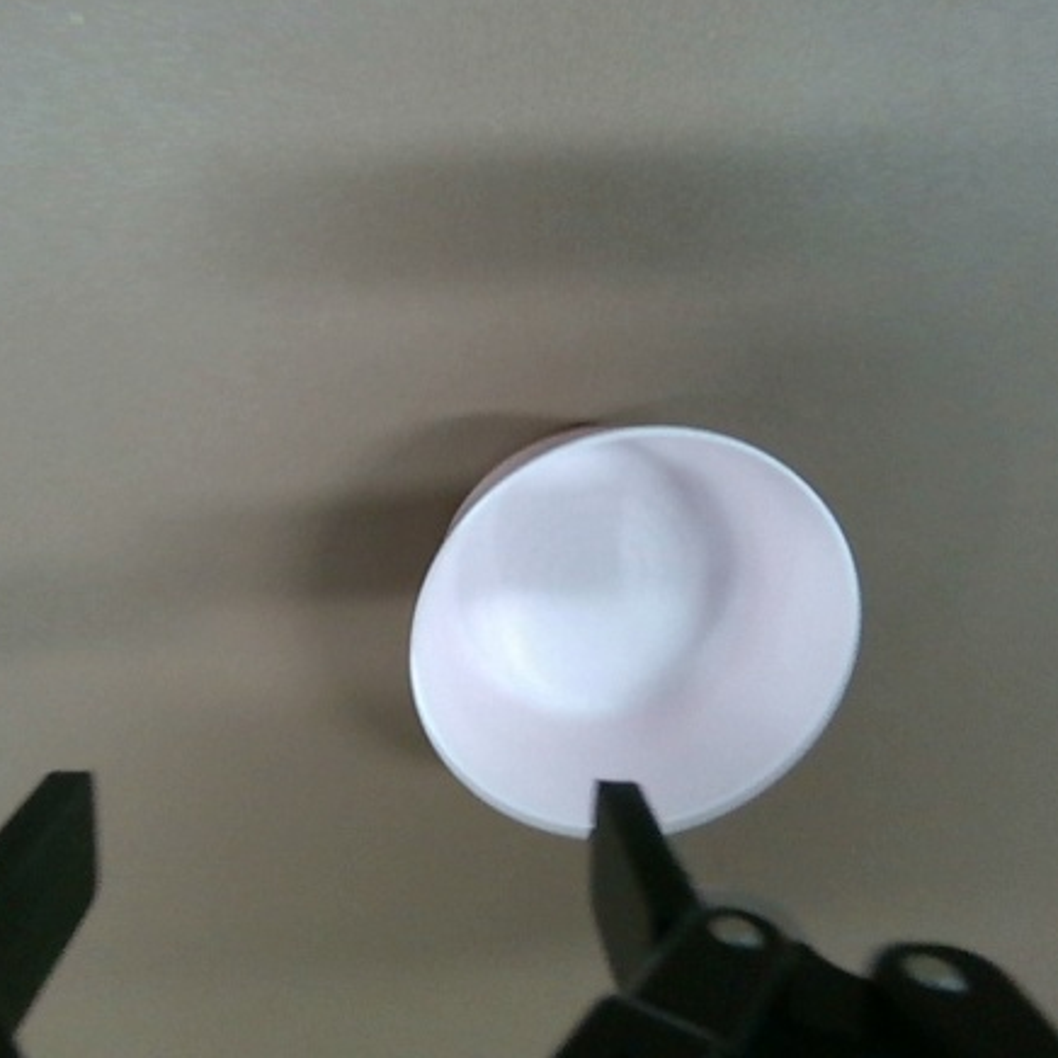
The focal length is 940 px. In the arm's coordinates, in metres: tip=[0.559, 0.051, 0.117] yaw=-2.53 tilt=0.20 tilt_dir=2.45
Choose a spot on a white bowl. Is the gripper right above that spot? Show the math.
White bowl: pixel (641, 598)
Spot straight below the gripper: (345, 589)
Error right in the image ≈ 0.087 m
Error up in the image ≈ -0.006 m
Image right, in the arm's axes = (cos(yaw), sin(yaw)) = (cos(-2.53), sin(-2.53)) = (-0.819, -0.574)
Image up, in the arm's axes = (-sin(yaw), cos(yaw)) = (0.574, -0.819)
Move = error right * image right + error up * image up = 0.087 * (-0.819, -0.574) + (-0.006) * (0.574, -0.819) = (-0.075, -0.045) m
Target = tip + move = (0.559, 0.051) + (-0.075, -0.045) = (0.484, 0.006) m
Distance to move = sqrt((-0.075)^2 + (-0.045)^2) = 0.087 m
Lined up (within 0.02 m)? 0.087 >= 0.02, so no
